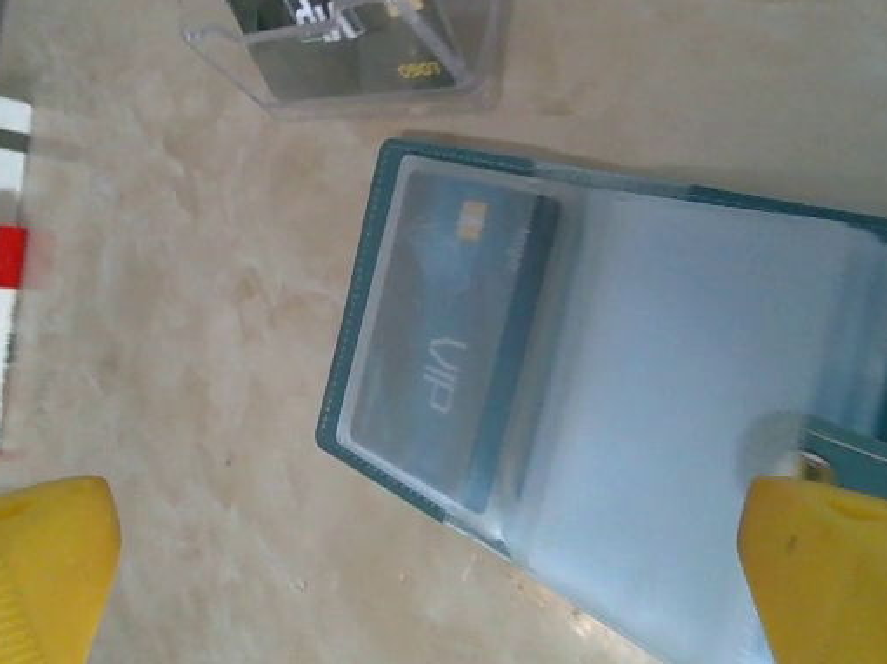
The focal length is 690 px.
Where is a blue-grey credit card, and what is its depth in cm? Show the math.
Pixel: (470, 245)
Edges: (413, 475), (486, 185)
Apparent size = √((486 − 413)² + (475 − 185)²) = 299 px
True size ≈ 8.4 cm
Distance from the camera = focal length × true size / apparent size = 690 × 8.4 / 299 = 19.4 cm
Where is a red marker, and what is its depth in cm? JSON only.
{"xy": [11, 239], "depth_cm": 41.7}
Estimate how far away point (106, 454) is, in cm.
32.9
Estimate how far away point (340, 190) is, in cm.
24.0
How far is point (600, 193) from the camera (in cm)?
16.8
